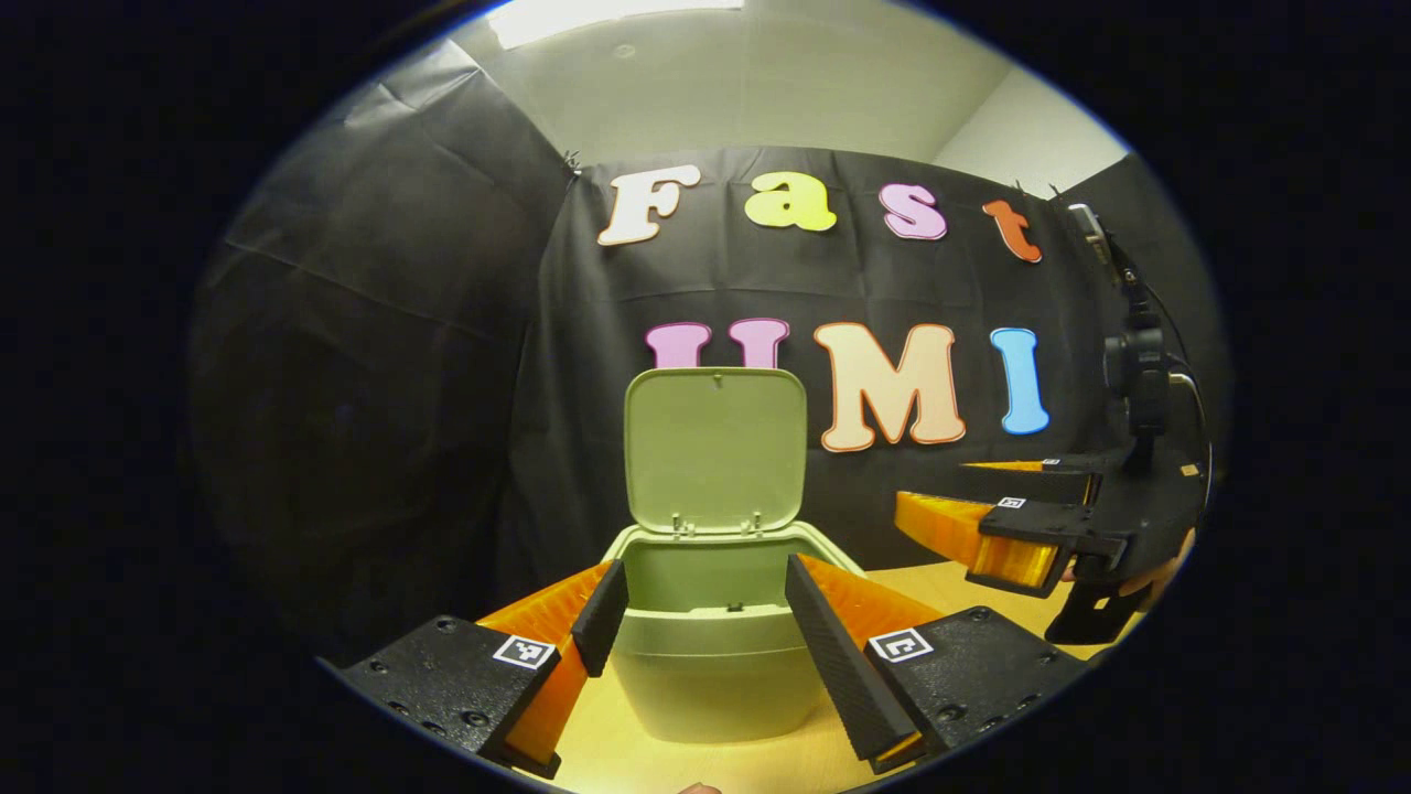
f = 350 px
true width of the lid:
192 mm
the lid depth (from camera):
363 mm
